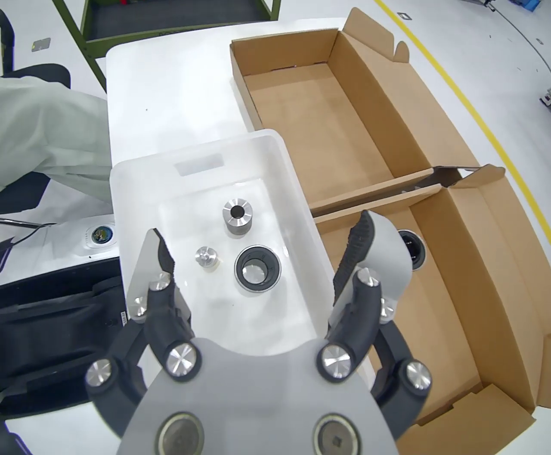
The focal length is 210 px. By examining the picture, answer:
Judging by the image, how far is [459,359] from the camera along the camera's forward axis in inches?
10.70

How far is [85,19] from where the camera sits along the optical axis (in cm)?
60.6

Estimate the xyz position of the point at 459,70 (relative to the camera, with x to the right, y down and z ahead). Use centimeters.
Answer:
(153.1, -119.4, 148.9)

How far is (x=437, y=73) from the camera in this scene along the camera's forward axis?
1.426m

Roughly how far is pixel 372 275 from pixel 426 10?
3062 mm

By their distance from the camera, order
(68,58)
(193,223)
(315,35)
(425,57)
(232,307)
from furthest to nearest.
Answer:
(425,57) > (68,58) > (315,35) > (193,223) > (232,307)

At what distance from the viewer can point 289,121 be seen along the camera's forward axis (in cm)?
37.1

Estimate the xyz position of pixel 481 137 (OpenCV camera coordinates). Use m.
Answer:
(1.441, -0.551, 1.273)

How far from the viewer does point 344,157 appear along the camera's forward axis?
0.356 meters

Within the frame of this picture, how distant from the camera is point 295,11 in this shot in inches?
56.66

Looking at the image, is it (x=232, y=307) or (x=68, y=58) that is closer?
(x=232, y=307)

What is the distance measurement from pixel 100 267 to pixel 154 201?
374 millimetres

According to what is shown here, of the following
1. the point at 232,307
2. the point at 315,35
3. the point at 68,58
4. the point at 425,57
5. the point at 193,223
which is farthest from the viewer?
the point at 425,57

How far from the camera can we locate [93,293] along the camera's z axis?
0.586 metres

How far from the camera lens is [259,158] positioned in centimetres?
29.0

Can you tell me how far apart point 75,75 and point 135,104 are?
126.4 cm

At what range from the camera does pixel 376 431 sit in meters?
0.045

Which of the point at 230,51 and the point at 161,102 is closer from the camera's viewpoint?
the point at 230,51

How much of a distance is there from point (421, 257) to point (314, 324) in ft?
0.523

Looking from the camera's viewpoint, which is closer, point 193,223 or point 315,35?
point 193,223

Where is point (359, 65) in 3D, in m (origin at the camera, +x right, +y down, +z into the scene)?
(0.161, -0.272, 0.351)

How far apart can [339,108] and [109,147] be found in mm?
508

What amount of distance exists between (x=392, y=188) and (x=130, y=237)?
0.332 meters
